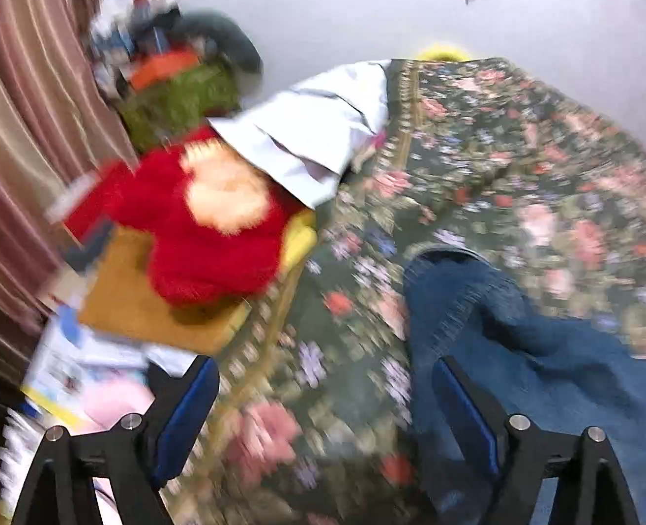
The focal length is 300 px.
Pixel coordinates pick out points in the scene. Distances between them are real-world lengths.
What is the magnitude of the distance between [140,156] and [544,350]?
64.53 inches

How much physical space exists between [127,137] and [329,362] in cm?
151.3

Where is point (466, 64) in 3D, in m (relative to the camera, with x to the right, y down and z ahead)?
(0.312, -0.439, 0.502)

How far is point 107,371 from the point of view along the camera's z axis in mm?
381

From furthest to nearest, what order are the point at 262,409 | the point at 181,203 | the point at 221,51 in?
the point at 221,51 → the point at 181,203 → the point at 262,409

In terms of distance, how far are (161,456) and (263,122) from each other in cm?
44.6

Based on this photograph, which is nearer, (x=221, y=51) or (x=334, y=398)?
(x=334, y=398)

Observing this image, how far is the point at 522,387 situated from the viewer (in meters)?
0.113

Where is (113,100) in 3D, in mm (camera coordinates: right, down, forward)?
(-962, -765, 992)

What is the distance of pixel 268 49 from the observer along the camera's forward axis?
1179 mm

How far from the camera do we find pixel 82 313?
1.188 ft

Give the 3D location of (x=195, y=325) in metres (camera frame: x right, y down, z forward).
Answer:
(-0.159, 0.077, 0.345)

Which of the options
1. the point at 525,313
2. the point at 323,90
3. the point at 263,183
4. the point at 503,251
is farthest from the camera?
the point at 323,90

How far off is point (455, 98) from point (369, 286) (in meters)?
0.418

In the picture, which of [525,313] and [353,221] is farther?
[353,221]

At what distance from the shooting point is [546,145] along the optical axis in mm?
405

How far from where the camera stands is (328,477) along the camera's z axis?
0.140 meters

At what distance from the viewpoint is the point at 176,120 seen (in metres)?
1.082

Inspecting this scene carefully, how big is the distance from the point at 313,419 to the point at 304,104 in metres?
0.480

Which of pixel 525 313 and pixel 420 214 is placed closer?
pixel 525 313

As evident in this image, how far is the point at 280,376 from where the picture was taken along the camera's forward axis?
19.7cm

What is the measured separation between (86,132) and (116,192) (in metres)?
1.189

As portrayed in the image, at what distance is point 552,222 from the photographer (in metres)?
0.264
